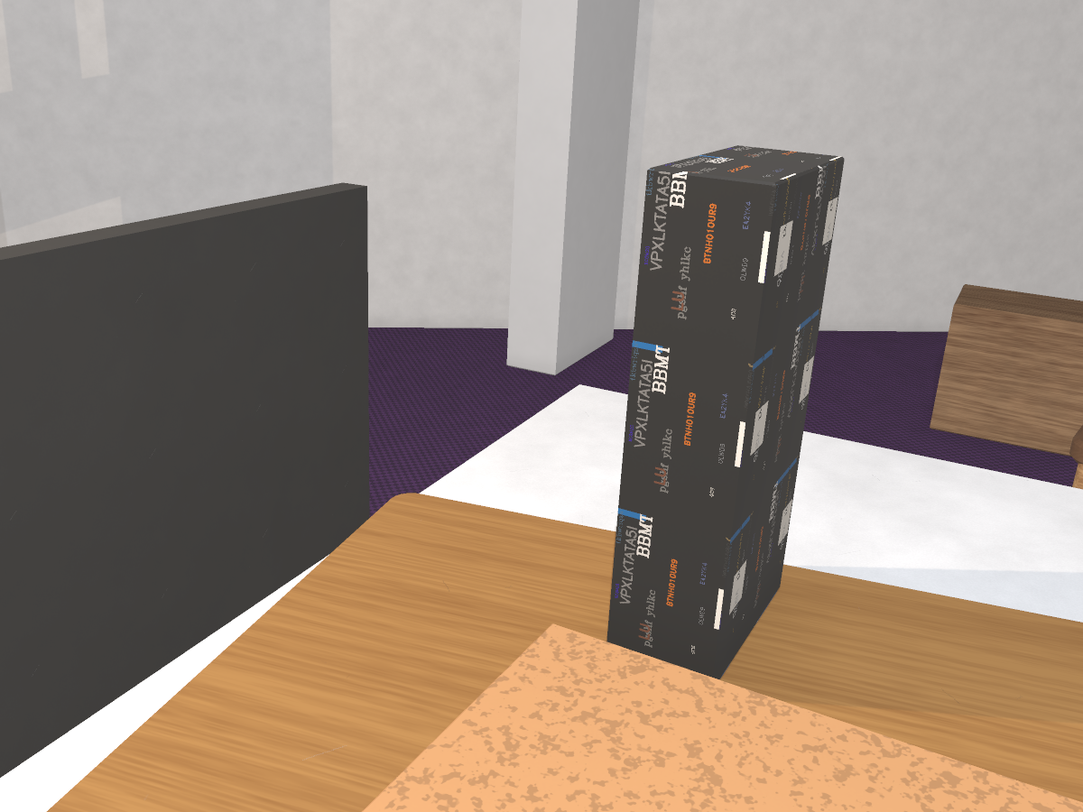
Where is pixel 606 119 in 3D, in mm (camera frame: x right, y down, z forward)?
(177, -784, 2872)

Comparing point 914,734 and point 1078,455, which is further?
point 1078,455

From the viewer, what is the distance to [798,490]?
1.725 feet

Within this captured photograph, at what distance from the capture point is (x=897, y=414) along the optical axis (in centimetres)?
276.4

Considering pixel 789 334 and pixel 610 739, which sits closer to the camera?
pixel 610 739

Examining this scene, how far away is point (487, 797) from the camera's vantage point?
0.775 feet

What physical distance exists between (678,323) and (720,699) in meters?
0.115

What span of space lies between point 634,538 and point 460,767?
129 mm

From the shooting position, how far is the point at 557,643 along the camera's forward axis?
0.295 metres

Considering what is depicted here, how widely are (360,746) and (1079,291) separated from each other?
3.795 metres

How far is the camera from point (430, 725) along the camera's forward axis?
339 millimetres

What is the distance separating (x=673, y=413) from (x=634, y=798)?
13.3cm

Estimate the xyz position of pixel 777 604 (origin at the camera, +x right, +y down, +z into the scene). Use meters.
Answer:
(0.095, 0.080, 0.420)

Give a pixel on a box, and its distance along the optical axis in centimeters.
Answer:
(717,396), 32.8 centimeters

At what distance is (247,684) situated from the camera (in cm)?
35.4

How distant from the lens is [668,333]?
32.9 centimetres

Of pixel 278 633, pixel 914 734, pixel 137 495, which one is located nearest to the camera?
pixel 914 734

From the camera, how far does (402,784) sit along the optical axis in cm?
23.9
